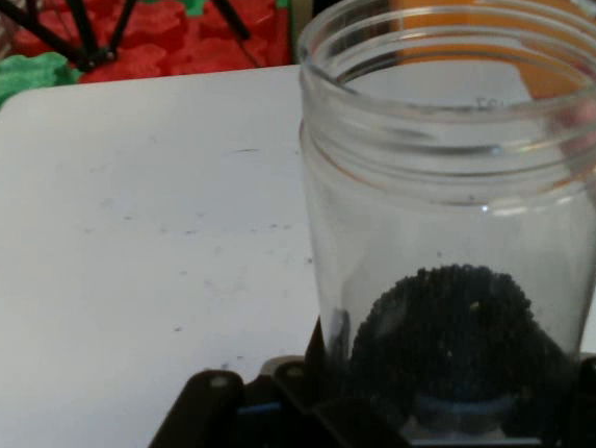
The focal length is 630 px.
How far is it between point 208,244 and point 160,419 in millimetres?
164

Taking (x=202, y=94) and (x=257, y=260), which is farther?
(x=202, y=94)

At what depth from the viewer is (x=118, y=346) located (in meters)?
0.458

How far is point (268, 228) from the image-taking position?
0.535m

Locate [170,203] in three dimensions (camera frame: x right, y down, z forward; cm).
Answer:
(-11.7, -1.9, 57.7)

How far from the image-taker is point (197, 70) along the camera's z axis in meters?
0.882

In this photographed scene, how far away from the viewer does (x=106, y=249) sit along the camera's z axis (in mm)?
539

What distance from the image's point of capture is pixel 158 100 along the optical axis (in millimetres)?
722

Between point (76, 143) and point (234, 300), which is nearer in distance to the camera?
point (234, 300)

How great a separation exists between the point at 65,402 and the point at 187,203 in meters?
0.211

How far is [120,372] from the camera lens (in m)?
0.440

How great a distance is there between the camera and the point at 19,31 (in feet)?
3.334

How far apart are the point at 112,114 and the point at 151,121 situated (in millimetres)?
52

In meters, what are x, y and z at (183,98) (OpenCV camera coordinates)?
(-0.130, -0.143, 0.720)

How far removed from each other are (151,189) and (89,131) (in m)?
0.139

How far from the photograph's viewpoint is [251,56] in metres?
0.889

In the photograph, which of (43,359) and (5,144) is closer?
(43,359)

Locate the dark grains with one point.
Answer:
(444,337)

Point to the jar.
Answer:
(460, 221)
